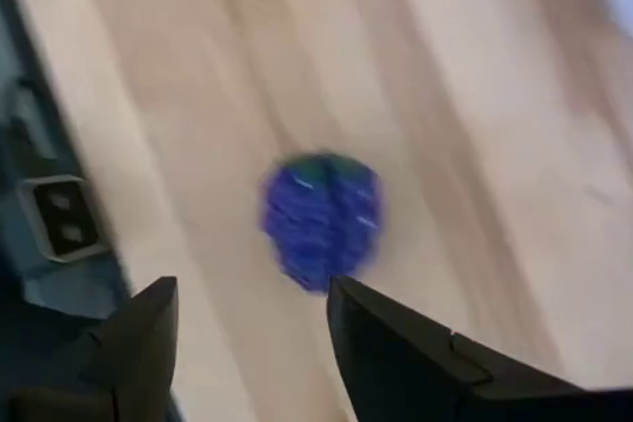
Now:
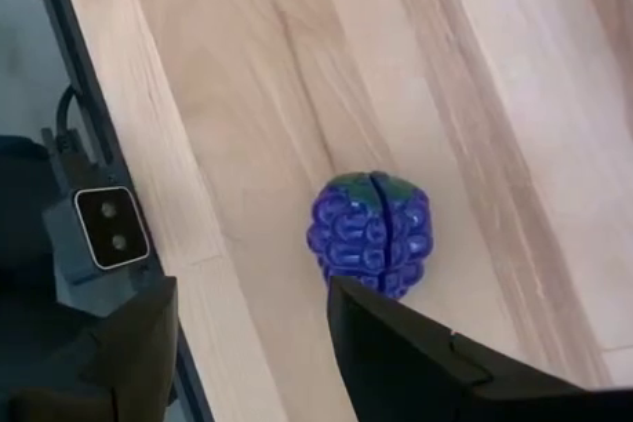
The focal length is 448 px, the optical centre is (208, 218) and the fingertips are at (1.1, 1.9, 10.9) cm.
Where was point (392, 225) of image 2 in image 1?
[345, 205]
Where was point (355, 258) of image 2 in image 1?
[310, 240]
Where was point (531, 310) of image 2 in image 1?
[479, 282]
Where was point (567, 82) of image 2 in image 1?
[506, 57]
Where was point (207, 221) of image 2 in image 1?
[162, 208]
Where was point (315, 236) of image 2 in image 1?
[269, 219]
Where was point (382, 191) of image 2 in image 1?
[333, 171]
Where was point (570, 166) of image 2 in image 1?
[510, 139]
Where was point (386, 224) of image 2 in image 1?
[338, 204]
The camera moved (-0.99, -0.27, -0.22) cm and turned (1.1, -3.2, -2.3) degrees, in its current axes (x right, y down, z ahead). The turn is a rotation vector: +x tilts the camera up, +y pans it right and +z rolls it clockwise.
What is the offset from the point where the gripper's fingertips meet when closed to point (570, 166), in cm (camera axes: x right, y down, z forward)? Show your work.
Same point in image 1: (510, 139)
Lens distortion: small
With the camera's turn undone = (510, 139) rotated by (-1.1, 3.2, 2.3) degrees = (550, 158)
Shift in x = 550 - 570 = -20 px
Pixels from centre = 550 - 208 = 342 px
Depth = (focal length × move right - pixels from centre × move ahead) / shift = (448 × (-0.99) - 342 × (-0.22)) / (-20) = (-443.52 - (-75.24)) / (-20) = -368.28 / (-20) = 18.4 cm
Right of the camera ≈ 15.1 cm
Down from the camera ≈ -2.2 cm
From the fingertips = (right, down, depth) - fingertips = (15.1, -2.2, 18.4) - (1.1, 1.9, 10.9) = (14.0, -4.1, 7.5) cm
If I closed now, would that point be between the fingertips? no
